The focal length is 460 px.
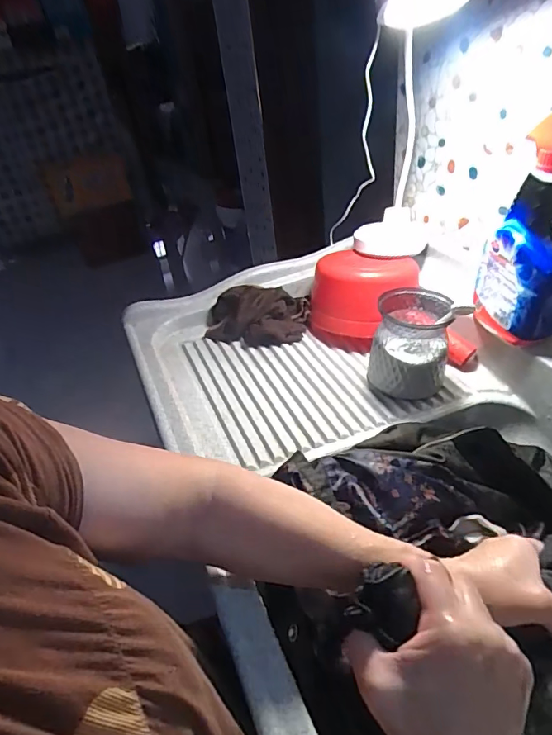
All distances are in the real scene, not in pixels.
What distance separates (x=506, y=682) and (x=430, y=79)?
0.777 meters

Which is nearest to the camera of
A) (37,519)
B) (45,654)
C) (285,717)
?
(45,654)

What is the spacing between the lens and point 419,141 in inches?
30.33

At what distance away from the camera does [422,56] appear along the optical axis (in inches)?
28.52

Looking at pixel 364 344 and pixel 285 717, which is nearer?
pixel 285 717

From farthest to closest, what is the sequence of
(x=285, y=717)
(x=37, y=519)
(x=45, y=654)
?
1. (x=285, y=717)
2. (x=37, y=519)
3. (x=45, y=654)

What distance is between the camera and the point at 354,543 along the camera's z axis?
0.367 m

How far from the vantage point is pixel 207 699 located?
0.277m

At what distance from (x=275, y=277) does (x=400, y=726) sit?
69.1 cm

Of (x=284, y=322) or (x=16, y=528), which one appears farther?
(x=284, y=322)

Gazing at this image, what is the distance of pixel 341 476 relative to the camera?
52.9 centimetres

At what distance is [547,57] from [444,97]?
0.188 meters

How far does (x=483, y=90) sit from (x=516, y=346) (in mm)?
341

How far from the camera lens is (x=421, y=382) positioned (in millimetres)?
632

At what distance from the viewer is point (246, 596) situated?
1.335 ft

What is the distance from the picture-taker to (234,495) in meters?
0.357

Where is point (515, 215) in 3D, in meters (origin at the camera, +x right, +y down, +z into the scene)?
(0.289, -0.183, 0.561)

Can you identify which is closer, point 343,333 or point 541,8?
point 541,8

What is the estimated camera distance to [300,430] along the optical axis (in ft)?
1.996

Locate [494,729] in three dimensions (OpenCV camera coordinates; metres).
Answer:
(0.119, 0.197, 0.253)

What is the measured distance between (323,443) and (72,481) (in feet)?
1.207

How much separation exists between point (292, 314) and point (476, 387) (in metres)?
0.316

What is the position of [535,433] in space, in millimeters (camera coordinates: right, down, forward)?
(354, 91, 632)
